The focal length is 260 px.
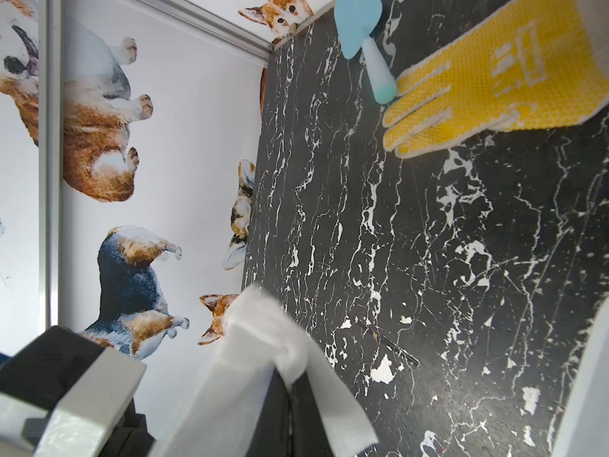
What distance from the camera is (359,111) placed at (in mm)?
376

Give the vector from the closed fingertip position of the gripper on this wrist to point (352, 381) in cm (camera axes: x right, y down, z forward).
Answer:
(7.1, 14.9, 26.6)

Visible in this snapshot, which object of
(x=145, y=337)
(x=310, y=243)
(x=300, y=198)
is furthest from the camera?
(x=145, y=337)

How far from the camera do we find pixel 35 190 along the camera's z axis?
0.458 metres

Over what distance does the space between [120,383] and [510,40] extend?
35.0cm

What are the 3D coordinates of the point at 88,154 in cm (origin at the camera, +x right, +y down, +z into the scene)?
(-43.6, -13.9, 49.6)

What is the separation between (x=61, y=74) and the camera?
17.52 inches

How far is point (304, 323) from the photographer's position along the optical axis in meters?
0.458

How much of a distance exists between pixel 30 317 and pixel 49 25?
1.681 ft

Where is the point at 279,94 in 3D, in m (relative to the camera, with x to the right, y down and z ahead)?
(-0.057, -0.277, 0.569)

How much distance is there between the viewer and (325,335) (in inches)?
16.22

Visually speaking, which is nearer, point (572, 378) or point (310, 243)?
point (572, 378)

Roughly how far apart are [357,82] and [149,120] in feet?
1.464

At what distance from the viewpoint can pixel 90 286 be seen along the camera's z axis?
1.759ft

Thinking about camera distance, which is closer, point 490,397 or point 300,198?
point 490,397

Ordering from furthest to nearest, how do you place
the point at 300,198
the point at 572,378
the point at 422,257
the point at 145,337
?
the point at 145,337 → the point at 300,198 → the point at 422,257 → the point at 572,378

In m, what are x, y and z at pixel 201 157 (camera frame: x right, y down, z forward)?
(-0.253, -0.163, 0.618)

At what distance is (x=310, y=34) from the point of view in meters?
0.482

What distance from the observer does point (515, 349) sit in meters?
0.221

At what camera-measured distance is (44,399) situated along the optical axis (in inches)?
3.49

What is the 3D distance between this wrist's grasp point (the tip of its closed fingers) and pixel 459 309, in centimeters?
22.6

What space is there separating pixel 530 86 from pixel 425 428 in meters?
0.314

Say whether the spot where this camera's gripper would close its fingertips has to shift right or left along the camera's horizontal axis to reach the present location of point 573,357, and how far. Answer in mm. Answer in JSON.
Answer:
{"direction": "right", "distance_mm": 200}

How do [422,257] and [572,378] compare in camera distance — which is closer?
[572,378]

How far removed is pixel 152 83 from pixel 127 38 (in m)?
0.081

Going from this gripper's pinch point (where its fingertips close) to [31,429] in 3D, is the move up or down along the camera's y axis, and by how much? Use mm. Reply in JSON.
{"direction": "down", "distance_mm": 18}

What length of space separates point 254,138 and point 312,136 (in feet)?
0.907
